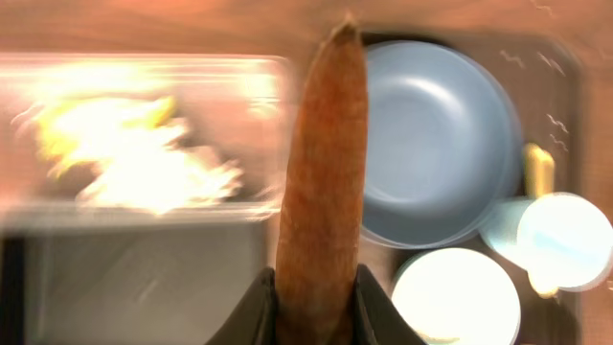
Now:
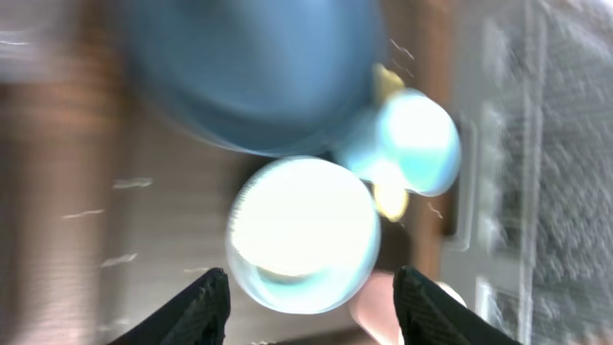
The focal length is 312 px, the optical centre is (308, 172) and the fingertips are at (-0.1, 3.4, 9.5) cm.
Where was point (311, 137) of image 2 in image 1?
[464, 228]
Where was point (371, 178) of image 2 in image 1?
[520, 265]
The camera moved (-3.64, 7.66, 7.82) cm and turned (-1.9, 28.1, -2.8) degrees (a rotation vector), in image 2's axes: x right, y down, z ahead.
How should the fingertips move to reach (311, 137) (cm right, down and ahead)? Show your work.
In image 1: (464, 228)
Lens distortion: small
With the camera's turn undone = (464, 228) rotated by (1.9, -28.1, 2.8) degrees = (297, 215)
Shift in y = 215 − 137 = 78 px
Pixels from centre = 215 − 172 = 43 px
Depth = (focal length × move down − pixels from centre × move ahead) ÷ shift = (312 × 7.66 − 43 × 7.82) ÷ 78 = (2389.92 − 336.26) ÷ 78 = 2053.66 ÷ 78 = 26.3 cm
Right of the camera = (x − centre x) × depth ÷ focal length = (311 − 308) × 26.3 ÷ 312 = 0.3 cm
Down from the camera = (y − centre y) × depth ÷ focal length = (137 − 172) × 26.3 ÷ 312 = -3.0 cm
From the fingertips = (right, down, depth) − fingertips = (0.3, -3.0, 26.3) − (-0.1, 3.4, 9.5) = (0.4, -6.4, 16.8) cm
Is that point where the fingertips would close? no
